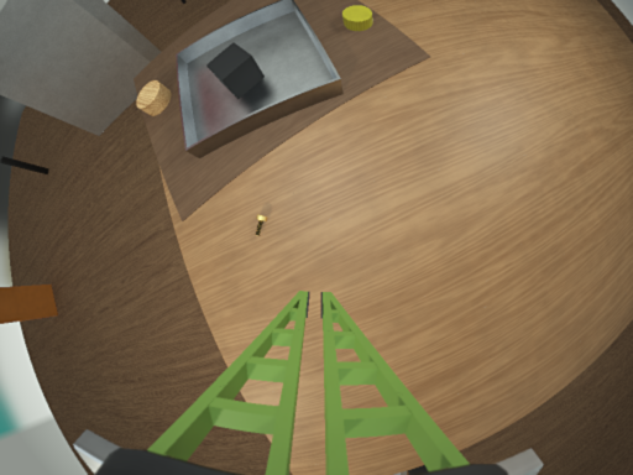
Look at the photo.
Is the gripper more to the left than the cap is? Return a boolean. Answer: true
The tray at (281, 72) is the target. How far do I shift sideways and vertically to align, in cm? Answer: left by 5.9 / up by 26.2
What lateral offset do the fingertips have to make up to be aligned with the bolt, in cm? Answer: left by 7.8
